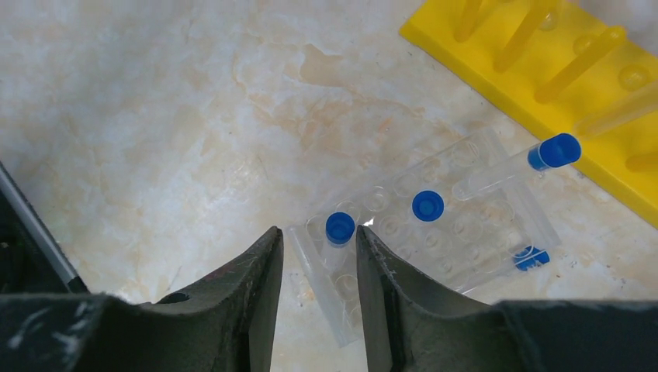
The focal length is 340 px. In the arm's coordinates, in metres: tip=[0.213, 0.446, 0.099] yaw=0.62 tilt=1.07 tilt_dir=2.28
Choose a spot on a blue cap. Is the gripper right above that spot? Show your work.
Blue cap: at (428, 201)
Spot straight below the gripper: (320, 234)
Offset right in the image ≈ 0.046 m
Offset up in the image ≈ 0.013 m
Image right, in the arm's axes = (cos(yaw), sin(yaw)) = (cos(0.62), sin(0.62)) = (0.814, 0.581)
Image up, in the arm's axes = (-sin(yaw), cos(yaw)) = (-0.581, 0.814)
Move = offset right × image right + offset up × image up = 0.046 × (0.814, 0.581) + 0.013 × (-0.581, 0.814) = (0.030, 0.037) m
Target = tip + move = (0.213, 0.446) + (0.030, 0.037) = (0.243, 0.483) m
Distance to move = √(0.030² + 0.037²) = 0.048 m
Lined up (within 0.02 m)? 0.048 ≥ 0.02, so no
